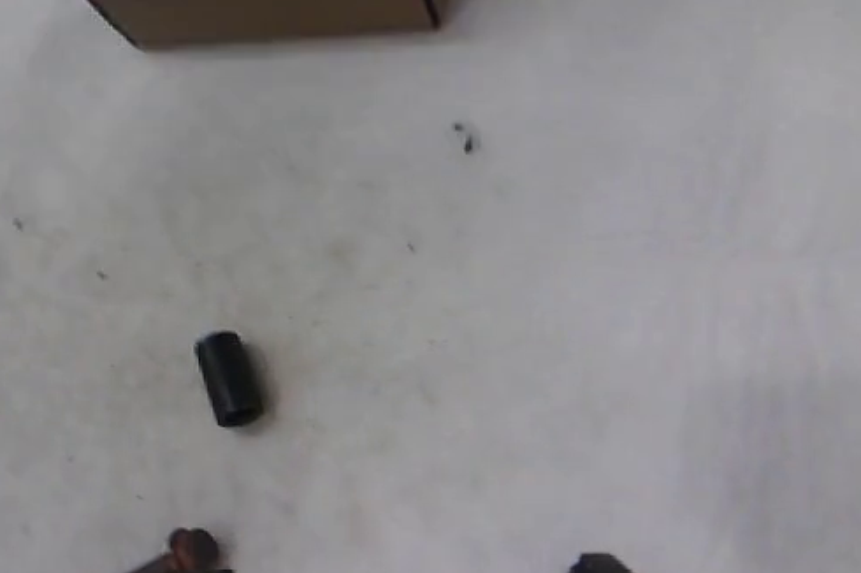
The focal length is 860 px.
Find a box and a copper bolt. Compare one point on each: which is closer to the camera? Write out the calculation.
Box: at (157, 13), depth ≈ 31.2 cm
Copper bolt: at (195, 551), depth ≈ 26.9 cm
Compare the depths: 26.9 < 31.2
Closer: copper bolt
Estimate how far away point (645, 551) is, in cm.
24.1
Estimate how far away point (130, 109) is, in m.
0.313
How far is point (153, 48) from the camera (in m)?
0.320
